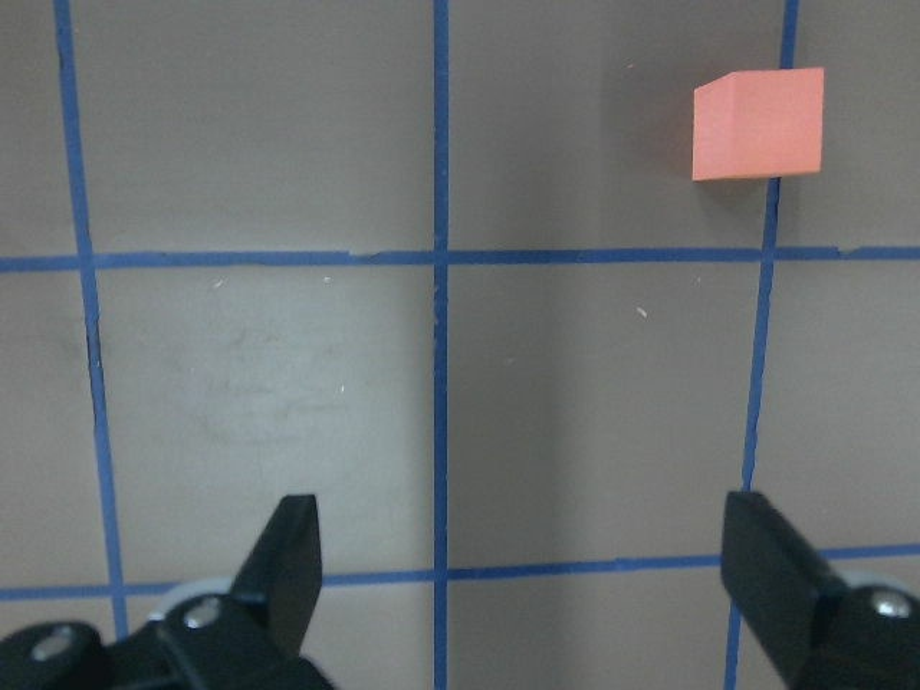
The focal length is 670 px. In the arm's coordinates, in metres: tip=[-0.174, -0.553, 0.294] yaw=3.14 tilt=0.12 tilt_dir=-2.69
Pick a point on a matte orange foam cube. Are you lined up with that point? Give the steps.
Matte orange foam cube: at (758, 118)
Spot straight below the gripper: (448, 328)
Offset right in the image ≈ 0.189 m
Offset up in the image ≈ 0.133 m
Image right, in the arm's axes = (cos(yaw), sin(yaw)) = (cos(3.14), sin(3.14)) = (-1.000, 0.002)
Image up, in the arm's axes = (-sin(yaw), cos(yaw)) = (-0.002, -1.000)
Move = offset right · image right + offset up · image up = 0.189 · (-1.000, 0.002) + 0.133 · (-0.002, -1.000) = (-0.189, -0.133) m
Target = tip + move = (-0.174, -0.553) + (-0.189, -0.133) = (-0.363, -0.686) m
Distance to move = √((-0.189)² + (-0.133)²) = 0.231 m
Lined up (within 0.02 m)? 0.231 ≥ 0.02, so no
